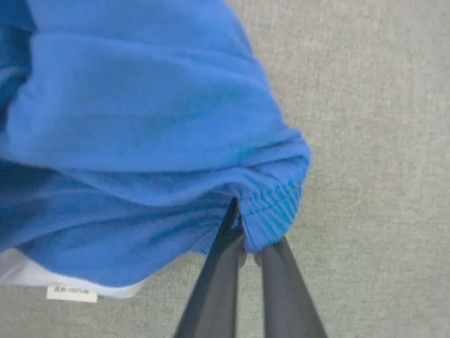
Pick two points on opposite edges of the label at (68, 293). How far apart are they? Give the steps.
Actual span: about 2.8 cm
Opposite edges: (46, 292), (97, 296)
Span in the image = sqrt((97 - 46)^2 + (296 - 292)^2) = 51 px
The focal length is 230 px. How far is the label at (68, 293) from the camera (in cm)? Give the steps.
Distance from the camera = focal length * actual span / span in the image = 230 * 2.8 / 51 = 12.6 cm
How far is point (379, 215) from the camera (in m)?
0.141
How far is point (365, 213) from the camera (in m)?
0.140
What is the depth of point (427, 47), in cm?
17.2
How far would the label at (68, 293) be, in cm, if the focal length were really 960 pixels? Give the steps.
Distance from the camera = focal length * actual span / span in the image = 960 * 2.8 / 51 = 52.7 cm
